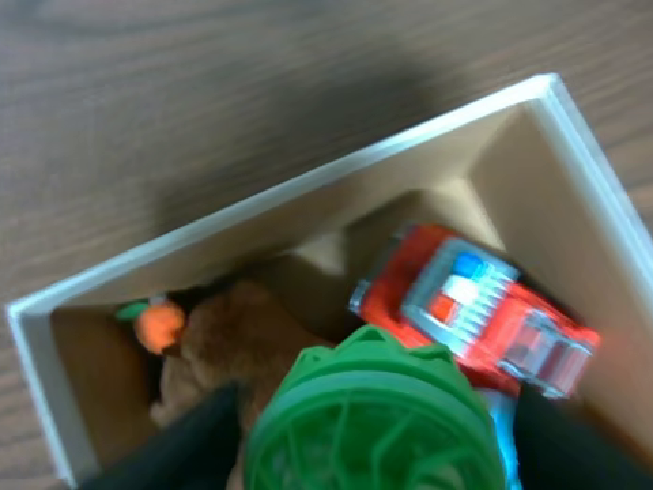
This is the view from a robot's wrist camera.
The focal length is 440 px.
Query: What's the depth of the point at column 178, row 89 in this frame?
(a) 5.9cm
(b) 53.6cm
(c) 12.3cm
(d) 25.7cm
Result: (d) 25.7cm
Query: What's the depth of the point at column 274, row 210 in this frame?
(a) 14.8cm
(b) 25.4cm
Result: (a) 14.8cm
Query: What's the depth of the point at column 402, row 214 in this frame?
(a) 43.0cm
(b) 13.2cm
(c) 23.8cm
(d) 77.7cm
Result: (c) 23.8cm
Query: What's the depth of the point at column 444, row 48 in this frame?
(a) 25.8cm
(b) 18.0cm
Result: (a) 25.8cm
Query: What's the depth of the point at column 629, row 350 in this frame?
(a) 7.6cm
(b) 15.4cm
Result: (b) 15.4cm
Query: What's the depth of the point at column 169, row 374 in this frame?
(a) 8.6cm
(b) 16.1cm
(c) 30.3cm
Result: (b) 16.1cm
